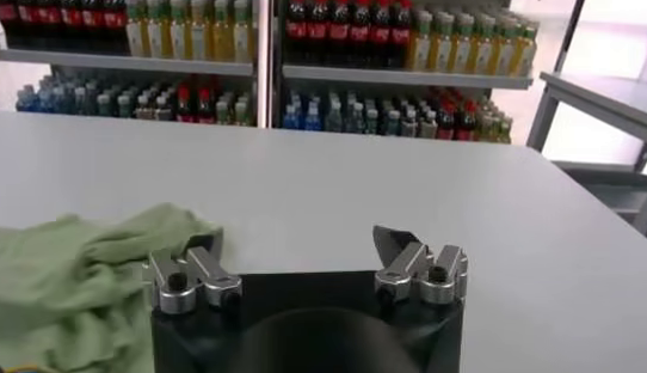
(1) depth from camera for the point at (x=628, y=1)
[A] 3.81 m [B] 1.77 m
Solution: [B] 1.77 m
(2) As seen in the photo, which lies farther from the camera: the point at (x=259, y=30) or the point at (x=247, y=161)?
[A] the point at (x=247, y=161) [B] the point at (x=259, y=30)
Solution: [B] the point at (x=259, y=30)
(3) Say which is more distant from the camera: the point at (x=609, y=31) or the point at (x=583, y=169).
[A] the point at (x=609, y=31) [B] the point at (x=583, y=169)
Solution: [B] the point at (x=583, y=169)
